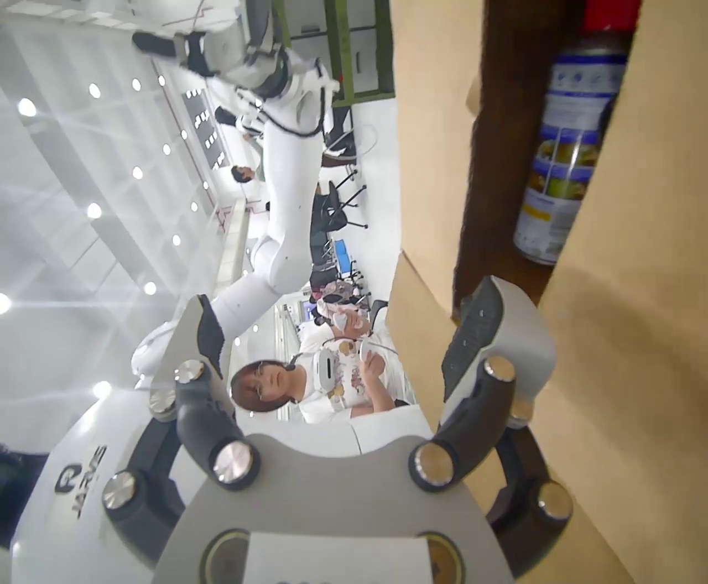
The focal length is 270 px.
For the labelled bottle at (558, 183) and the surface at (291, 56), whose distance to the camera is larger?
the surface at (291, 56)

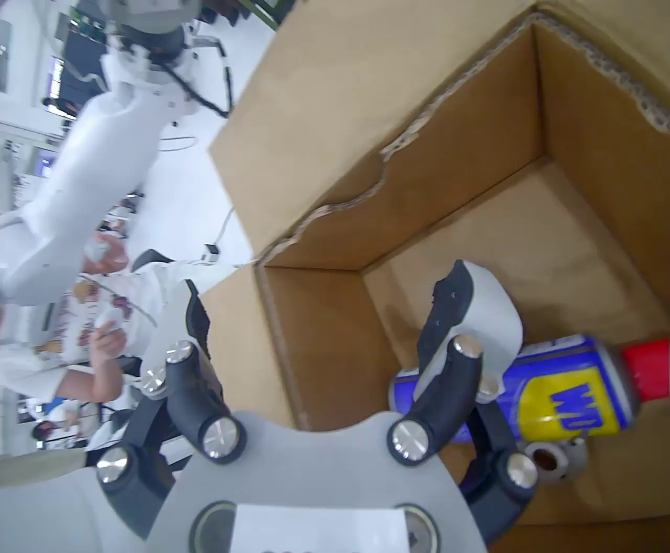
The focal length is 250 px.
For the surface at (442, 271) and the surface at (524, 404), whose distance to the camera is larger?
the surface at (442, 271)

